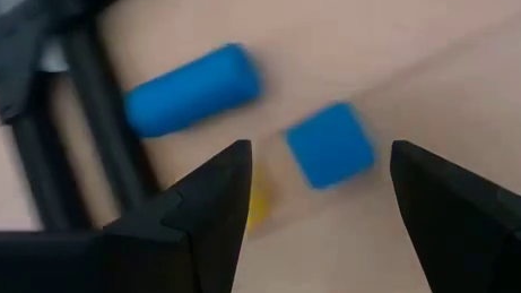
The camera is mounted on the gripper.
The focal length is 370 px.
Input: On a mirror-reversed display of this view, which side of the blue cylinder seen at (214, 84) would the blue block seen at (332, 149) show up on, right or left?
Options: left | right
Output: left
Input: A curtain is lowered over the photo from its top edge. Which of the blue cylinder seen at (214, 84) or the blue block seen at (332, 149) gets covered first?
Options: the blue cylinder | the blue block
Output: the blue cylinder
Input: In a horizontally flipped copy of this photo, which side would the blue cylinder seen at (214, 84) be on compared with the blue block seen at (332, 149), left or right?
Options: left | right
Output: right
